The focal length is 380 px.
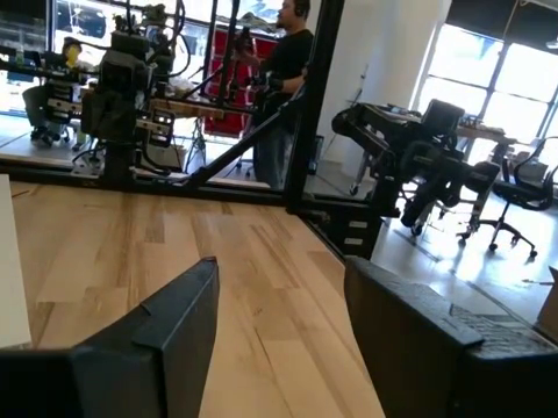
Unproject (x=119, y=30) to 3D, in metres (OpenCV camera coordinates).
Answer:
(-0.238, -0.265, 0.542)

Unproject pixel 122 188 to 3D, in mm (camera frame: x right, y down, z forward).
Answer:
(-282, -36, 657)

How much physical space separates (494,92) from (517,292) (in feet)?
10.387

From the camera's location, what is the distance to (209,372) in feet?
1.011

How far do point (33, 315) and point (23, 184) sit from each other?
0.369m

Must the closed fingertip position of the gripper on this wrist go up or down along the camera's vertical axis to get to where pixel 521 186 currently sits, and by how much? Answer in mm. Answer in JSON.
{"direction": "up", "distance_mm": 188}

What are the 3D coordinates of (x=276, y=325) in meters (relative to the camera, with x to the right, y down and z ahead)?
(-0.004, 0.120, 0.385)

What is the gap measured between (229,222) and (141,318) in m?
0.554

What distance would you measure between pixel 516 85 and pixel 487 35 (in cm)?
70.3

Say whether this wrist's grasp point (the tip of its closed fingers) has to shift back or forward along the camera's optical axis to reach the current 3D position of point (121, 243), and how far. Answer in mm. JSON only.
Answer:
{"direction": "forward", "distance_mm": 370}

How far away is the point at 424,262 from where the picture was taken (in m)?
2.496

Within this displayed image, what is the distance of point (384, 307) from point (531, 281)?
9.877ft

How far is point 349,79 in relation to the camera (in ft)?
12.655

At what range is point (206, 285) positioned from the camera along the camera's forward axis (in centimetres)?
8.4

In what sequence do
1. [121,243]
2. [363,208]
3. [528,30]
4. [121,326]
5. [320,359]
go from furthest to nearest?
[528,30], [363,208], [121,243], [320,359], [121,326]

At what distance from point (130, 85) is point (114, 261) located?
0.254 m

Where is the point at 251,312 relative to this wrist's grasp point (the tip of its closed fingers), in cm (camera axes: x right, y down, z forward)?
(-3.2, 9.0, 28.6)

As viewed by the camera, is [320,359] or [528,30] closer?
[320,359]

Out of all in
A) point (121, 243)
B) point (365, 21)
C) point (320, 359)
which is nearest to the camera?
point (320, 359)

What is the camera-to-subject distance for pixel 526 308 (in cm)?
219.8

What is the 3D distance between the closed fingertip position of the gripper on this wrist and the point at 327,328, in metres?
0.312

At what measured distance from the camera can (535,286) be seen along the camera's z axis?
8.269 ft

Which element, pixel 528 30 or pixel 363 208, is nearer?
pixel 363 208

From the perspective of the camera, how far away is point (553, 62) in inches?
182.38

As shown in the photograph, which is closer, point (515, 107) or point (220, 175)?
point (220, 175)

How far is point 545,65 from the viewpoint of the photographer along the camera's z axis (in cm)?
463.3

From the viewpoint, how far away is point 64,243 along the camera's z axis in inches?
17.77
